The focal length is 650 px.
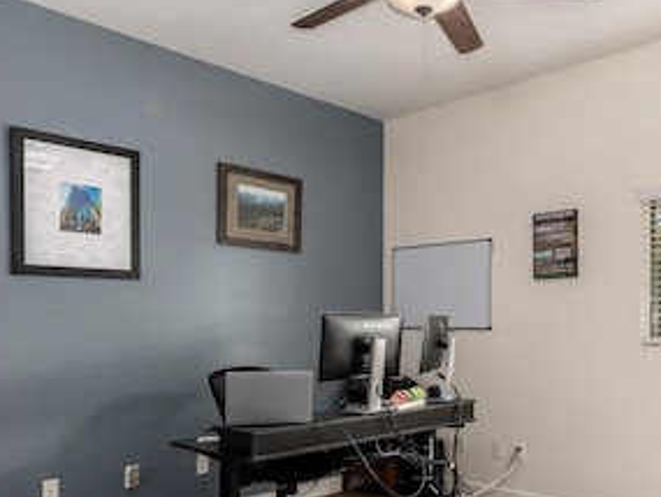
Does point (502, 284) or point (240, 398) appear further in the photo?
point (502, 284)

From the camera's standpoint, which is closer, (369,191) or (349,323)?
(349,323)

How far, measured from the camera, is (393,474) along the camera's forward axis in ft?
14.1

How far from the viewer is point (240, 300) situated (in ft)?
14.0

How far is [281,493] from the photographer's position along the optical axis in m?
3.16

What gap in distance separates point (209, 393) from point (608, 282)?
8.17 feet

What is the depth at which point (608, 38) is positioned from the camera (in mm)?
3518

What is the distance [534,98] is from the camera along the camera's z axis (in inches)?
164

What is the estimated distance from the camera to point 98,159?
378cm

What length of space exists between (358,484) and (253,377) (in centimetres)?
218

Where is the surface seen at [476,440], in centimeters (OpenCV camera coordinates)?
(100, 131, 424)

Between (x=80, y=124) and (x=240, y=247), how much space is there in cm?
109

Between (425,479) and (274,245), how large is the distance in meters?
1.86

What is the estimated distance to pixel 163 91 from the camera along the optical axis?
13.4 feet

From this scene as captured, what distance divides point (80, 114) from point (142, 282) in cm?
91

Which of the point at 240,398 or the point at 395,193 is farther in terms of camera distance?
the point at 395,193

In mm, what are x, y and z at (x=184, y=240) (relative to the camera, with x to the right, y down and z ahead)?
(-813, -24, 4062)

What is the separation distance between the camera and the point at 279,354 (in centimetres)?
441

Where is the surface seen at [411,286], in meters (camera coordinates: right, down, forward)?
(0.63, 0.30, 4.85)

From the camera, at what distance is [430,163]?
15.8ft

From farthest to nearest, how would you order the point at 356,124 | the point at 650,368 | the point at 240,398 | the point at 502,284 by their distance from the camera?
the point at 356,124 > the point at 502,284 > the point at 650,368 > the point at 240,398

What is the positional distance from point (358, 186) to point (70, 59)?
2018 mm

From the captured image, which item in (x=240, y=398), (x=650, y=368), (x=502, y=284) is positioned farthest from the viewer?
(x=502, y=284)
